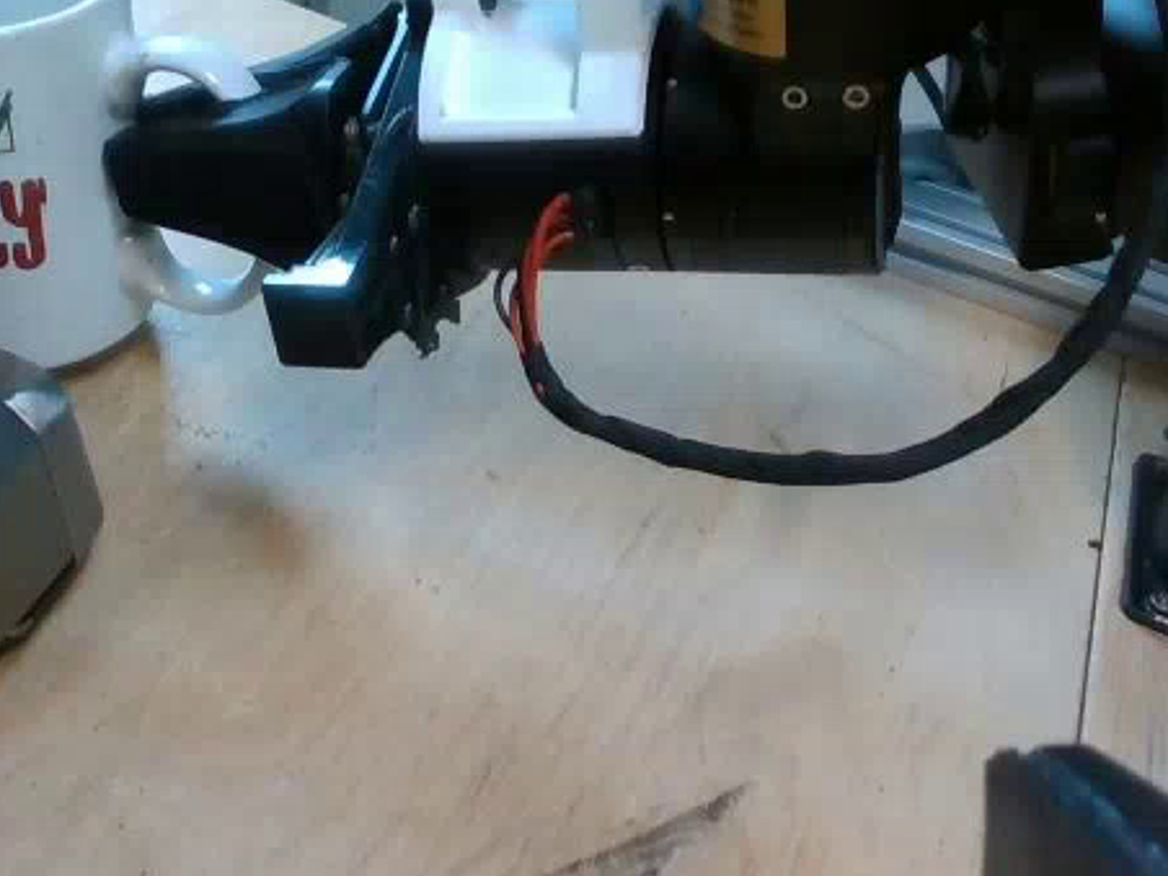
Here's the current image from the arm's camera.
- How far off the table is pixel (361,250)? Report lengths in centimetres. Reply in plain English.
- Its height is 10.9 cm.
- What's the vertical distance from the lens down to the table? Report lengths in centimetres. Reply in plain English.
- It's 28.8 cm up.
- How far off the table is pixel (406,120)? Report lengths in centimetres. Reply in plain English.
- Its height is 11.9 cm.
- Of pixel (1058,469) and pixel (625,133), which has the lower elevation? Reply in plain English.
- It's pixel (1058,469).
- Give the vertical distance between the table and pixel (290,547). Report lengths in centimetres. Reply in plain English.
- Its height is 0.0 cm.
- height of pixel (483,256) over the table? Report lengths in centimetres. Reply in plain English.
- Its height is 9.3 cm.
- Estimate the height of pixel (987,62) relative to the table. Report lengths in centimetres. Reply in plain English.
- It's 15.9 cm up.
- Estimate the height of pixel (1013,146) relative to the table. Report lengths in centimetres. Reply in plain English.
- It's 14.9 cm up.
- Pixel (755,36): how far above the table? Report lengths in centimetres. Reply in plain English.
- Its height is 16.1 cm.
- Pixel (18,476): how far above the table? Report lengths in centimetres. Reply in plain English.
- Its height is 4.9 cm.
